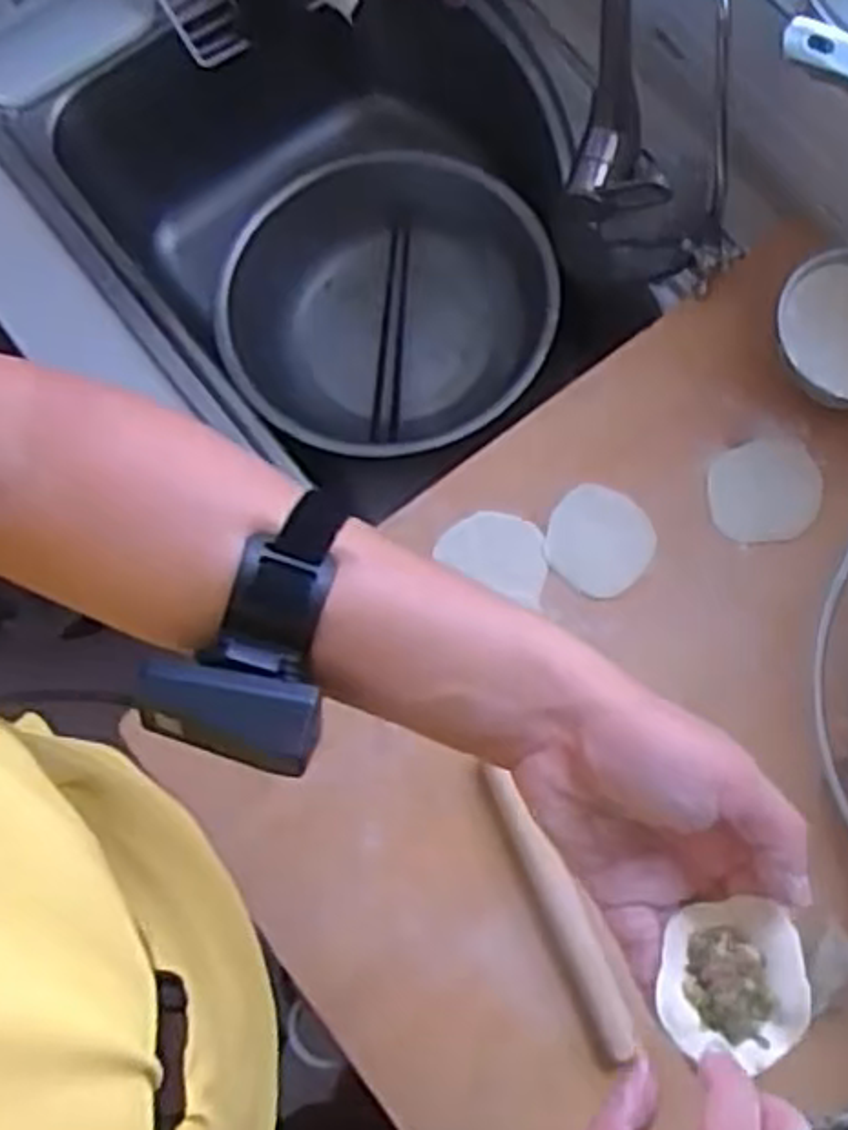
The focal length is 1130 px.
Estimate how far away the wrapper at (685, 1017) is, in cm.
47.4
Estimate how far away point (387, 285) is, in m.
1.051
